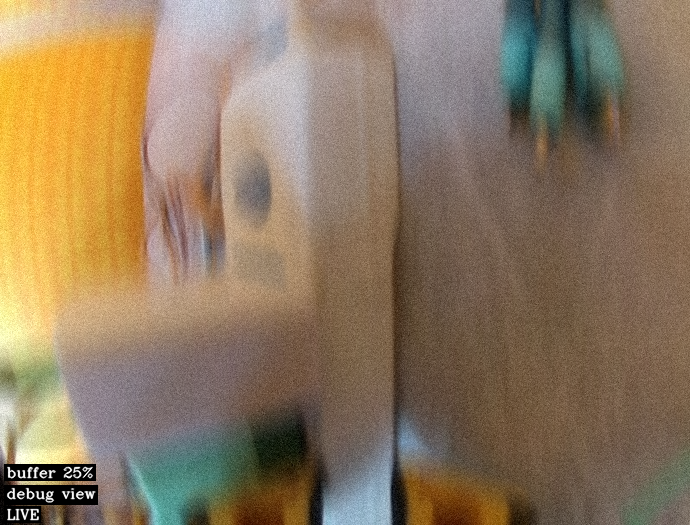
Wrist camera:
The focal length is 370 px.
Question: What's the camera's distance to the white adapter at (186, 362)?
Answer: about 5.8 centimeters

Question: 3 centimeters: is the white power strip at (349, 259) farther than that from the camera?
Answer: yes

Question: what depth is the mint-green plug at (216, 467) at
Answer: about 7.1 centimeters

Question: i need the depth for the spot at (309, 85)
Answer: about 6.8 centimeters

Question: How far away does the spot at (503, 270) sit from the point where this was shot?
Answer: about 7.0 centimeters

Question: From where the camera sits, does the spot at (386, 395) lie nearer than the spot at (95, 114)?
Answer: yes

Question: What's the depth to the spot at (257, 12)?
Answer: about 12.9 centimeters

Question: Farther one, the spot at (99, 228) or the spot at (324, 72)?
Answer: the spot at (99, 228)

